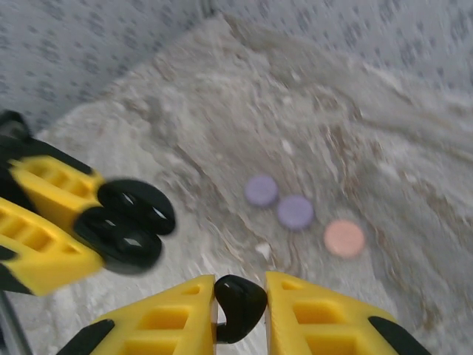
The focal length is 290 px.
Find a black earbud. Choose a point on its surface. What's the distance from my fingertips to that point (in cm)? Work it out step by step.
Where the fingertips would meet: at (240, 287), depth ~ 9.3 cm
Black earbud: at (239, 303), depth ~ 8.2 cm
Forward = object depth - fingertip depth = 8.2 - 9.3 = -1.1 cm
Right of the fingertips ~ -0.1 cm
Down from the fingertips ~ 0.0 cm
Straight-line distance = sqrt(forward**2 + right**2 + down**2) = sqrt((-1.1)**2 + (-0.1)**2 + 0.0**2) = 1.1 cm
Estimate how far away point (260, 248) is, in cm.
39.0
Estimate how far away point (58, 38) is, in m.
0.597
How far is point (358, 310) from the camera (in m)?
0.066
